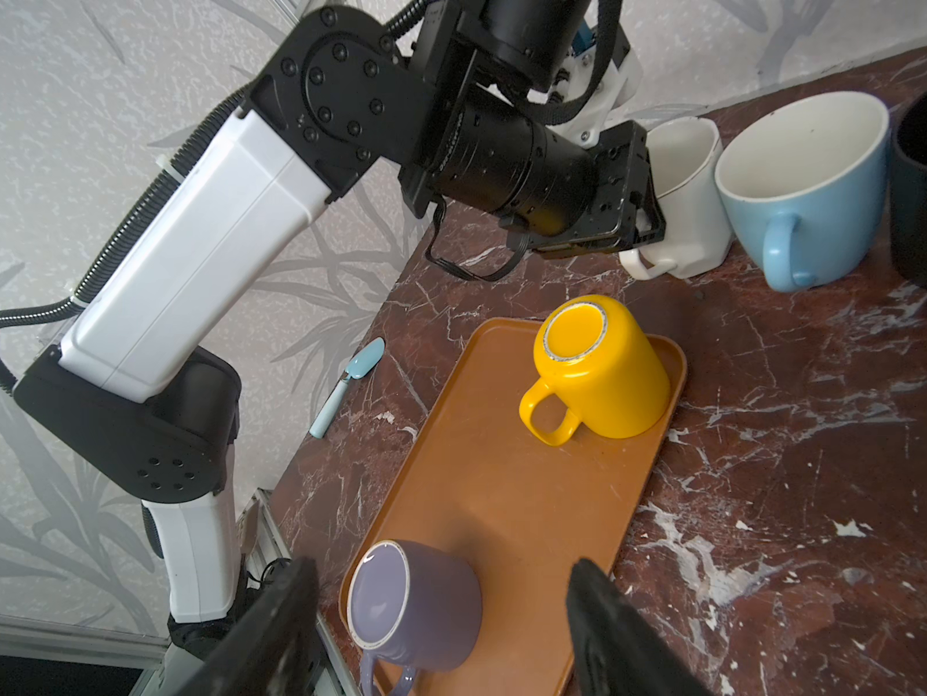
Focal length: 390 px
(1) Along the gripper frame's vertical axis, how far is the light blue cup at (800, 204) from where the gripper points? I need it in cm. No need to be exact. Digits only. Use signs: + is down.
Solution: -6
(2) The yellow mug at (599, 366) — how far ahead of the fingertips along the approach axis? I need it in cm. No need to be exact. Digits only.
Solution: 18
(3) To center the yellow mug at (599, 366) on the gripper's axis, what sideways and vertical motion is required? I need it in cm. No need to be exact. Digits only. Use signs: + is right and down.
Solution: (12, 5)
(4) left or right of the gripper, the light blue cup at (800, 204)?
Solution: right
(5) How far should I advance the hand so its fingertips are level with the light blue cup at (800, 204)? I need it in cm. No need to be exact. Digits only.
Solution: 19
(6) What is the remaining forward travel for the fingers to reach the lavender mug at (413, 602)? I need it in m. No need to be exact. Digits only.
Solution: 0.12
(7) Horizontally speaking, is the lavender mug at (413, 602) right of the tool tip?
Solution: no
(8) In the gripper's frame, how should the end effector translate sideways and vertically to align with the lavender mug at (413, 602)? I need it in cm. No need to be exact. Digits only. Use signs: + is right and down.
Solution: (-1, 21)
